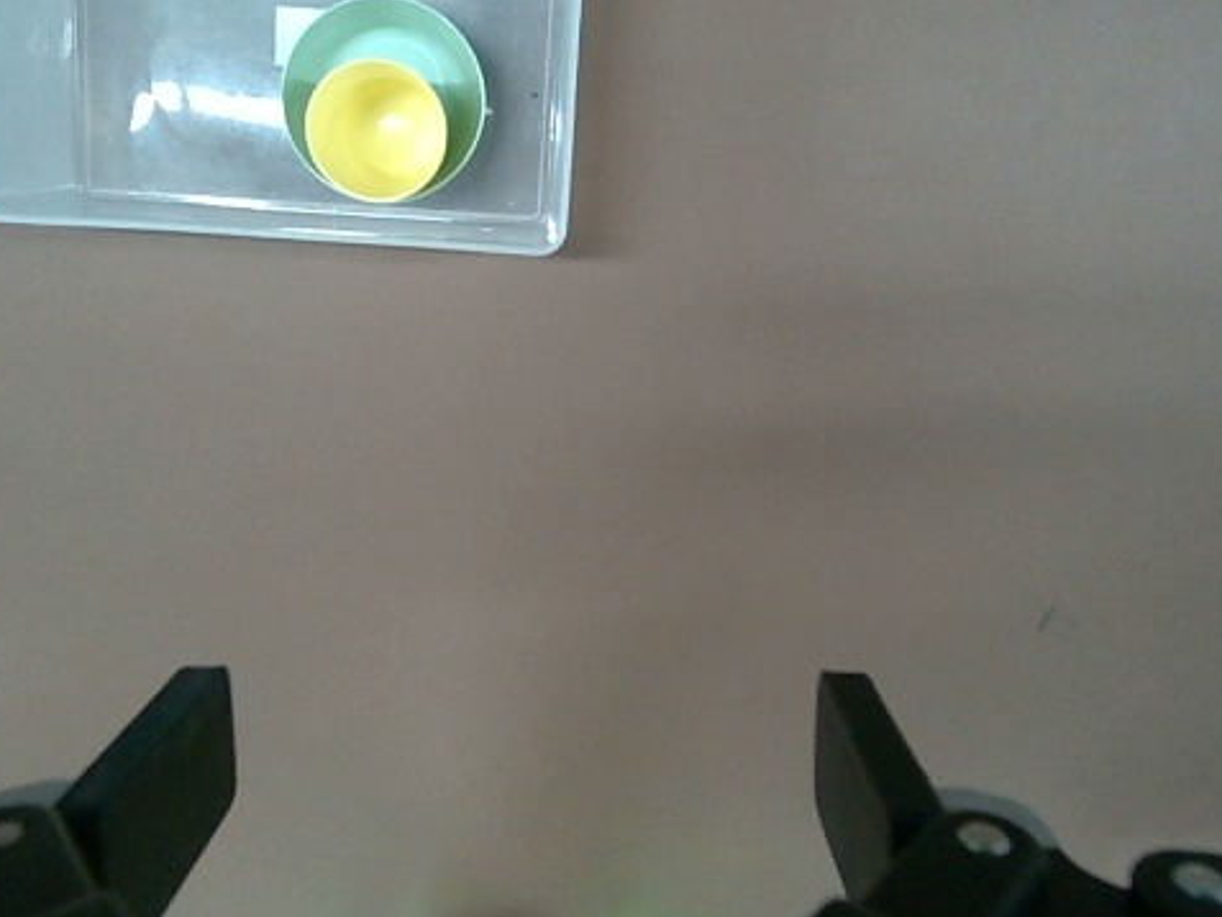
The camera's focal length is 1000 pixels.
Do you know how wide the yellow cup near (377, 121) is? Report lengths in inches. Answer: ~3.0 in
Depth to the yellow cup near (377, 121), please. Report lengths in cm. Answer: ~55.0 cm
